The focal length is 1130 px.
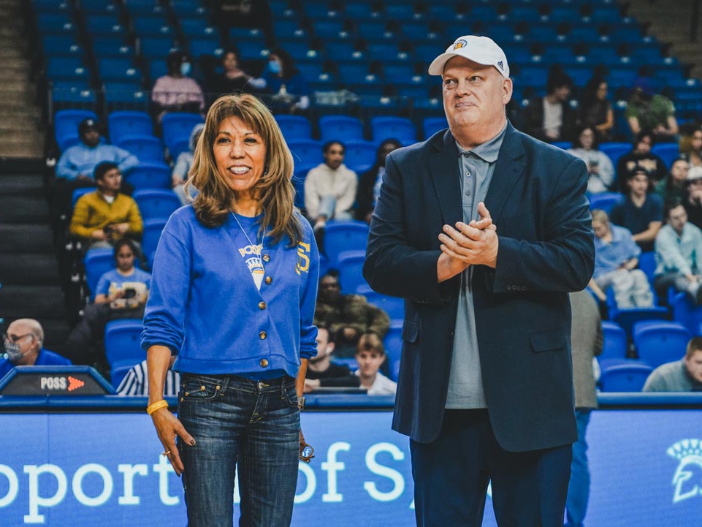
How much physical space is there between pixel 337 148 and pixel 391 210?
7.24 metres

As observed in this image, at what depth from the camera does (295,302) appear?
10.8 feet

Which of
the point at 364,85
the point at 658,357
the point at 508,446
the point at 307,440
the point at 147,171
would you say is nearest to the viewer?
the point at 508,446

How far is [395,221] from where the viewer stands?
327 centimetres

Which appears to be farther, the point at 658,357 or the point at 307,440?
the point at 658,357

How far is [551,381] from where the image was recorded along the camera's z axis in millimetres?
3118

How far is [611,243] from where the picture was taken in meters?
9.54

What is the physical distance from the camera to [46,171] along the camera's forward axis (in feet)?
35.9

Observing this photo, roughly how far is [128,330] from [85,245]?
1.79 m

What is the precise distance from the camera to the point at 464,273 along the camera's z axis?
317 centimetres

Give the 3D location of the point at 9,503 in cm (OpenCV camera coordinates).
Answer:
(-139, 98, 464)

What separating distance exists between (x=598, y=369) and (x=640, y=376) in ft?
1.91

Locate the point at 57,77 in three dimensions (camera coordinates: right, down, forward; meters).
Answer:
(-3.12, -1.98, 12.07)

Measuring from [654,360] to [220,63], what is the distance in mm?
6048

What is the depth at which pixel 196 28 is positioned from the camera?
13.9m

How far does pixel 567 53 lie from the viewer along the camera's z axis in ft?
48.6

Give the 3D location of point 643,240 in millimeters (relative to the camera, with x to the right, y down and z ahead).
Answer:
(2641, -211, 10227)

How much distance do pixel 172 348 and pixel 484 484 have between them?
949 mm

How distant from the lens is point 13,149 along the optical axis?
38.8 ft

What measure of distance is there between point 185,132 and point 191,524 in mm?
8501

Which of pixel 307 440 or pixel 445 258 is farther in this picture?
pixel 307 440

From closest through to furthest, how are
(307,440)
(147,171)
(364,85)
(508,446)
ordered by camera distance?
(508,446)
(307,440)
(147,171)
(364,85)

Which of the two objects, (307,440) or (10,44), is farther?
(10,44)
